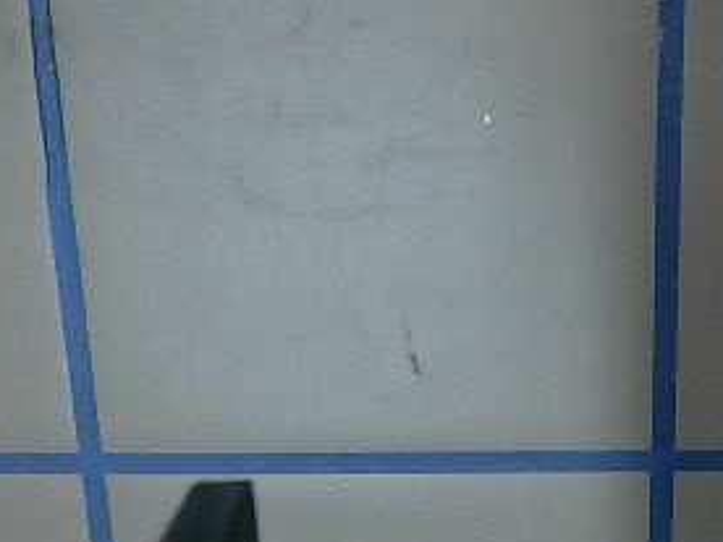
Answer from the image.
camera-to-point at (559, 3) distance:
44.8 centimeters
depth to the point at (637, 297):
48.1 centimeters
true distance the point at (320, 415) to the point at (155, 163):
12.2 centimeters
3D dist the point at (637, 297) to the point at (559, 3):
12.1 centimeters
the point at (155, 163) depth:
49.3 centimeters
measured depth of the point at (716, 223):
46.6 centimeters
